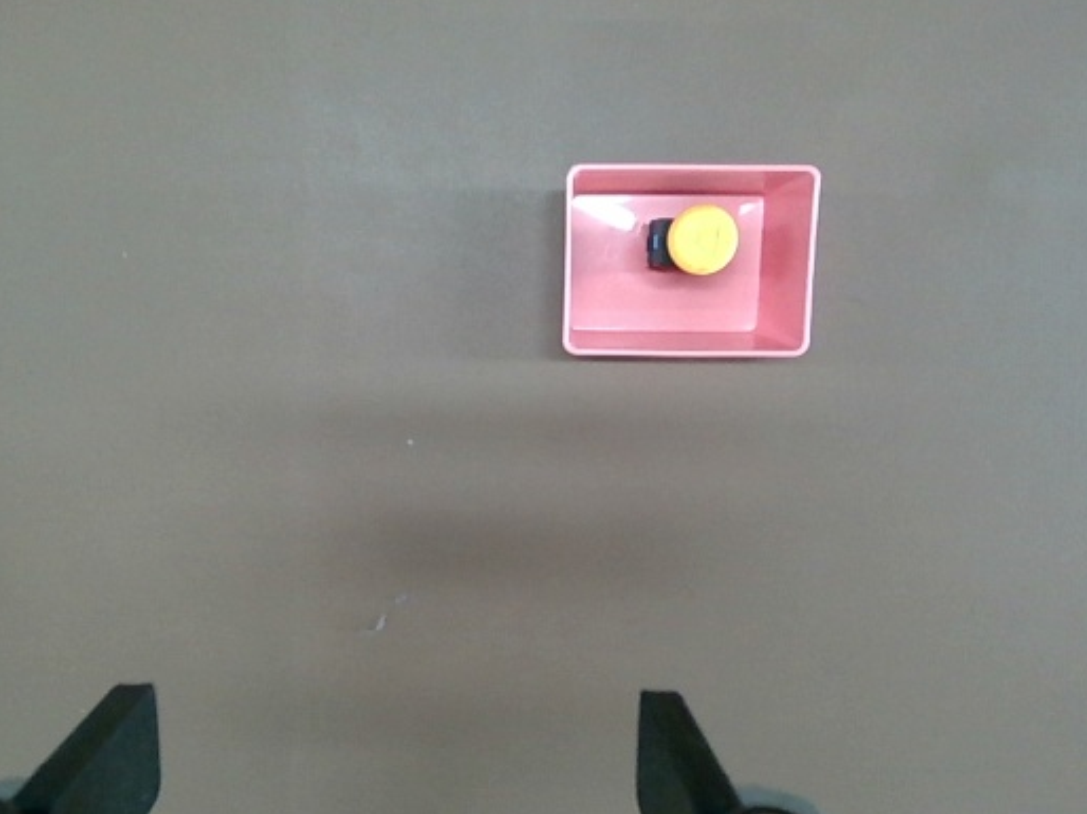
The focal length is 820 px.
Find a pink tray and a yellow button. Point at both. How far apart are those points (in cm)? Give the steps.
Pink tray: at (627, 309), depth ~ 54.4 cm
Yellow button: at (701, 239), depth ~ 45.8 cm
Difference across the image ~ 3.7 cm
Depth difference = 54.4 - 45.8 = 8.6 cm
Distance = sqrt(difference across the image**2 + depth difference**2) = sqrt(3.7**2 + 8.6**2) = 9.4 cm
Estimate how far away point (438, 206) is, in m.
0.539
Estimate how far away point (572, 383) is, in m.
0.555
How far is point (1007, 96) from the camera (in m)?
0.517
